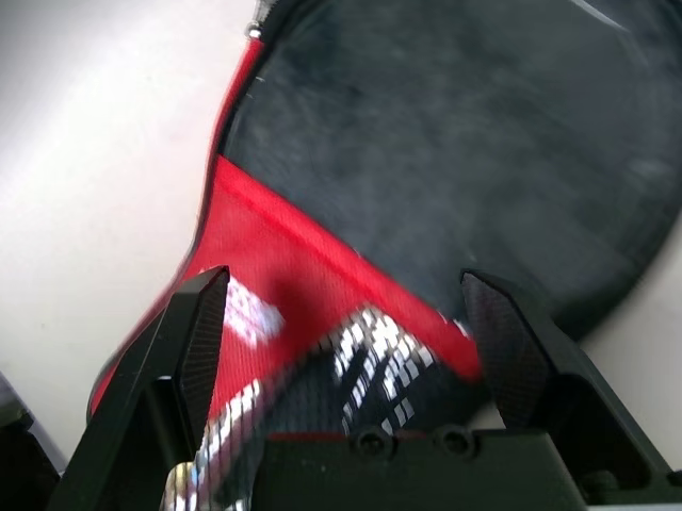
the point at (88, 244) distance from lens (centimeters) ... 18.5
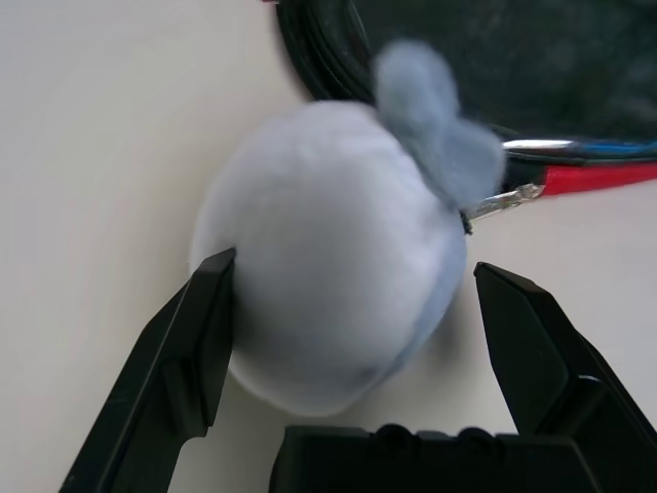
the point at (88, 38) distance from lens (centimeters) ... 18.3
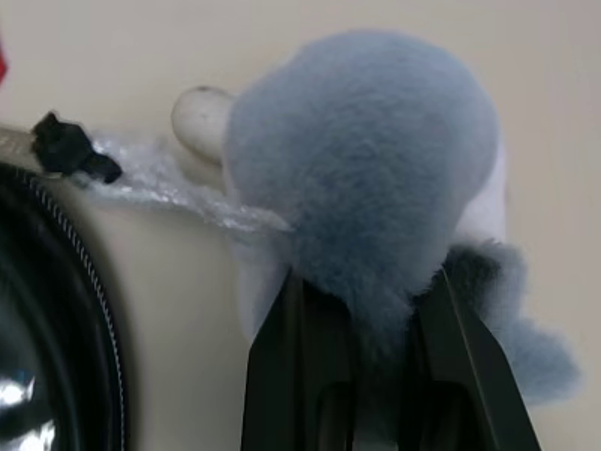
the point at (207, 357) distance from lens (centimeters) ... 16.7
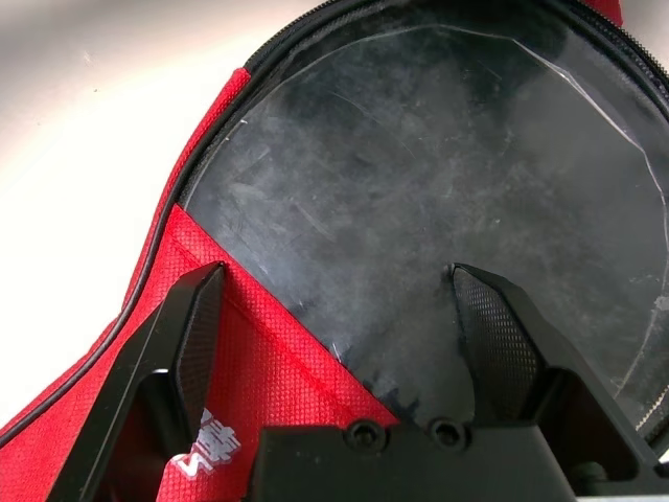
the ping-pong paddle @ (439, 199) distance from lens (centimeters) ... 13.6
